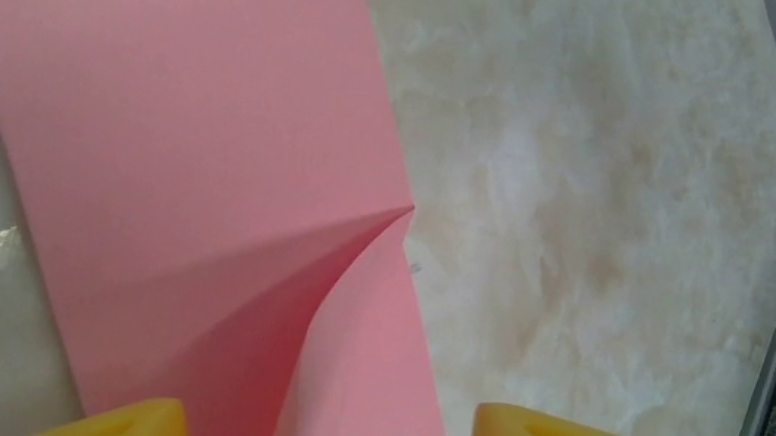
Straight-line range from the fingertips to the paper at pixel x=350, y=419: 60 mm.
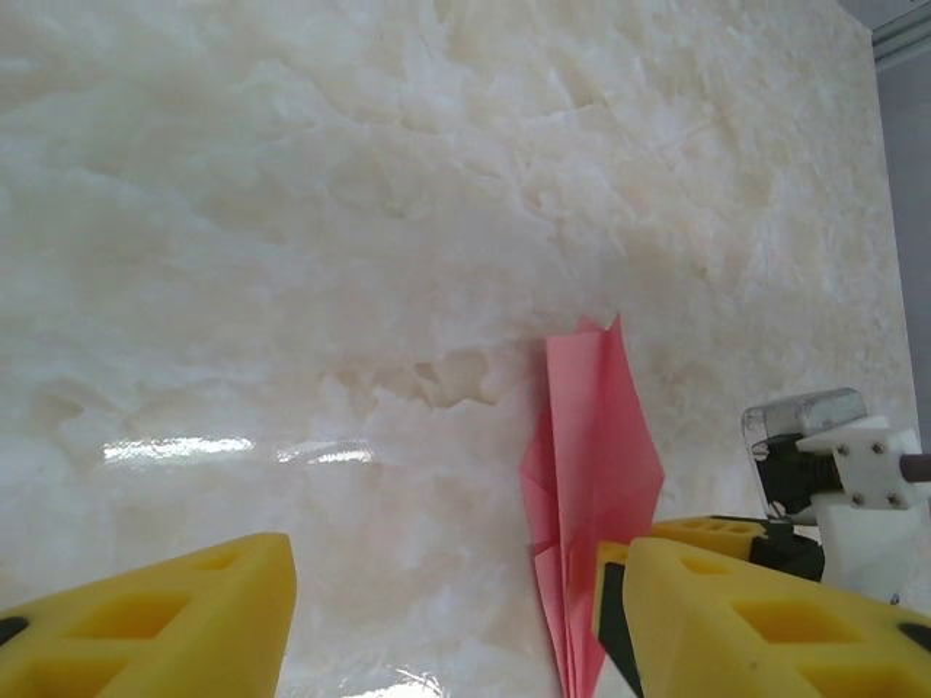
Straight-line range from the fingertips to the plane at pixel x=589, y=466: 207 mm.
